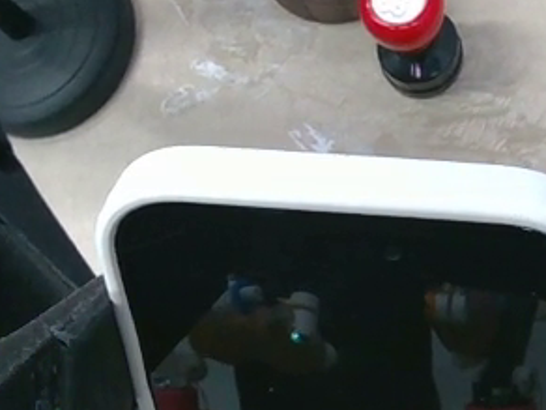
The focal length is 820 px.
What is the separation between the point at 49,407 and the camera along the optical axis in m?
0.103

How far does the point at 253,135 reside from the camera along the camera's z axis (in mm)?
425

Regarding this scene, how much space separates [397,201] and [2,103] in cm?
38.6

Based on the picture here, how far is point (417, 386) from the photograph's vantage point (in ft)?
0.411

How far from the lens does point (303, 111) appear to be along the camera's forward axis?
418mm

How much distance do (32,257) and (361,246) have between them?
0.315 feet

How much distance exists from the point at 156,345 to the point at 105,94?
341 mm

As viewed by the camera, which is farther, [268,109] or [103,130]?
[103,130]

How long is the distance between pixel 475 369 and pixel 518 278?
19 millimetres

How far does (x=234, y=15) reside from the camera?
44.2 centimetres

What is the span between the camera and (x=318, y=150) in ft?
1.352

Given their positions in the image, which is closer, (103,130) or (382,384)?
(382,384)

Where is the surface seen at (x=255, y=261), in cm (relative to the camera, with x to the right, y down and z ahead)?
(-0.2, 0.8, 11.6)

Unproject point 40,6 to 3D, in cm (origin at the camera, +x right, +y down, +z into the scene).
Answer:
(-12.5, -10.8, 45.6)

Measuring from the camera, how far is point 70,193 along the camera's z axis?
1.481 feet

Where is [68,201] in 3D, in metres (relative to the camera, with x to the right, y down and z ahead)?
(-0.108, -0.002, 0.451)

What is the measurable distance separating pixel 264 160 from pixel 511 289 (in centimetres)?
3.9

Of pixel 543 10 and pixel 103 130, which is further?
pixel 103 130

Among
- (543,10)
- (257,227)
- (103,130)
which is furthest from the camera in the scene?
(103,130)

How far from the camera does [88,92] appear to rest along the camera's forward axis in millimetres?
444

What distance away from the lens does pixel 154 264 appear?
4.72 inches

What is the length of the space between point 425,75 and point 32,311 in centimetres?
24.7

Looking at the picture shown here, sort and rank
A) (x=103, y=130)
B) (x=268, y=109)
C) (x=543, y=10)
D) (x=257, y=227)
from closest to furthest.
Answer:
(x=257, y=227) → (x=543, y=10) → (x=268, y=109) → (x=103, y=130)
